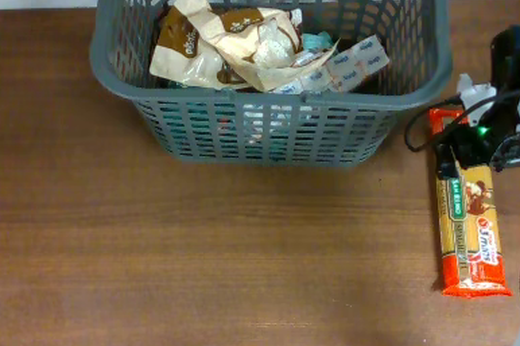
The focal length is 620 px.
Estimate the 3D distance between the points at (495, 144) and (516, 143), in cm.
2.5
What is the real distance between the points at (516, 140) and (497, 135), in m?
0.028
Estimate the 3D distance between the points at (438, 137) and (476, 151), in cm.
5.5
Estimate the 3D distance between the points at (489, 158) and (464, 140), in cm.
4.0
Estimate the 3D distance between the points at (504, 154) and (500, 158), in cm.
1.2
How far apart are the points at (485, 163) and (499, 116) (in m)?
0.090
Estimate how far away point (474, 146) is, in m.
0.820
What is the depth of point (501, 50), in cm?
76.1
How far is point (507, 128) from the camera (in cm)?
74.3
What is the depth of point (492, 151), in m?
0.799
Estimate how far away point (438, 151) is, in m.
0.842
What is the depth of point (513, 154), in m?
0.817
